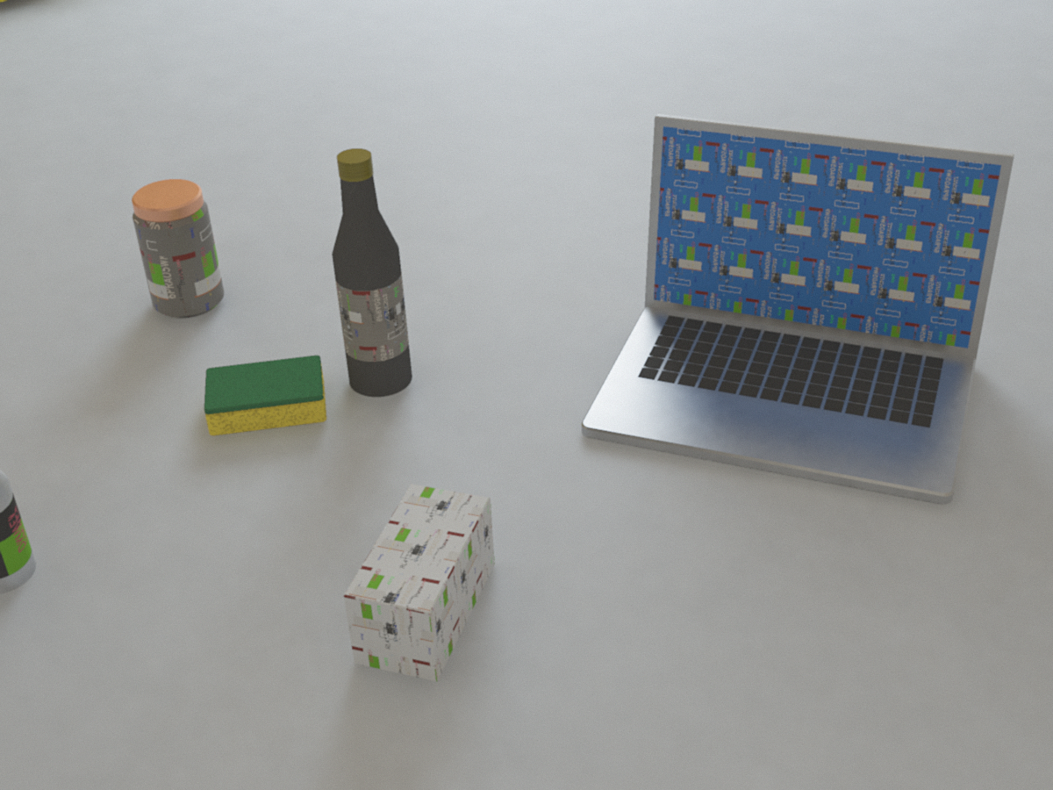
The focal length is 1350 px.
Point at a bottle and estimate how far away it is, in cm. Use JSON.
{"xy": [369, 285], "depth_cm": 118.9}
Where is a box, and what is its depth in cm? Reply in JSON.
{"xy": [420, 582], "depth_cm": 95.2}
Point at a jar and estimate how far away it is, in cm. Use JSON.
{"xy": [177, 247], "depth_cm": 133.3}
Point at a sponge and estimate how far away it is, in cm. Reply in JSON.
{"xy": [264, 395], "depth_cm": 121.4}
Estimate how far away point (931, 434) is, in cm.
116.3
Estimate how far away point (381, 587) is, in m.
0.949
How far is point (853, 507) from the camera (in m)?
1.106
